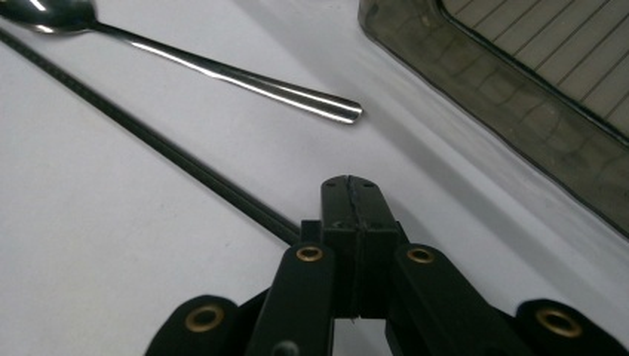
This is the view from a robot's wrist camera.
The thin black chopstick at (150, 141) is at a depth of 12.6 cm.
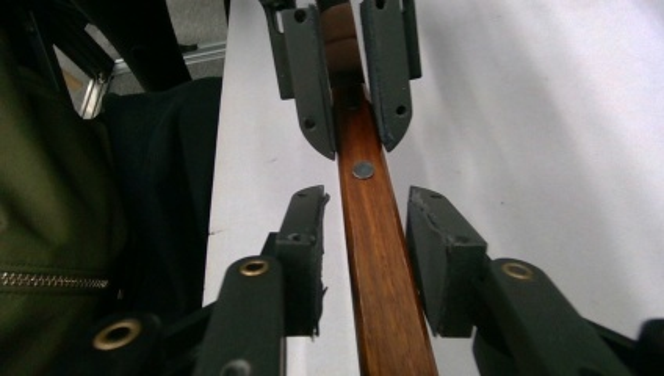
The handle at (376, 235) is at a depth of 7.6 cm.
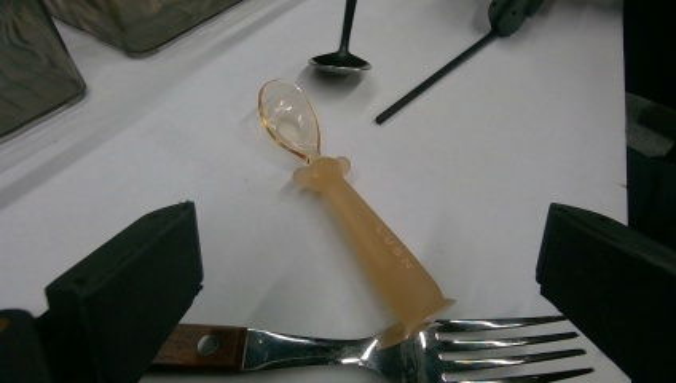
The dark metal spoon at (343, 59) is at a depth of 20.2 cm.
